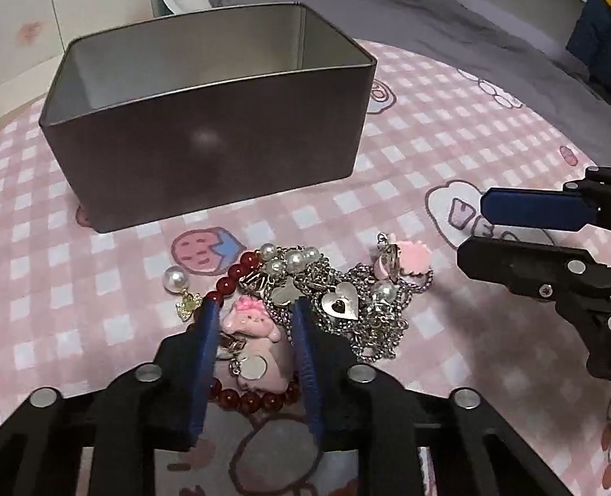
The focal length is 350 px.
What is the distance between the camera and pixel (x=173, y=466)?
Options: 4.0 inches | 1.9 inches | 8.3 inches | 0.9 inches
4.0 inches
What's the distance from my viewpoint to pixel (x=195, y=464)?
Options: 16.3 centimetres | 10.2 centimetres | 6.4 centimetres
10.2 centimetres
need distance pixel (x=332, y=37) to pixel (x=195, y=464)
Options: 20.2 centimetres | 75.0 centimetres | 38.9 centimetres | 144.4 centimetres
20.2 centimetres
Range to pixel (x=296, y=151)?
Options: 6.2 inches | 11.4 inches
6.2 inches
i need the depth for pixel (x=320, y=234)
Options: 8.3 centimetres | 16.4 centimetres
16.4 centimetres
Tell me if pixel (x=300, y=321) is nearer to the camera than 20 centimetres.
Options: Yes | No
Yes
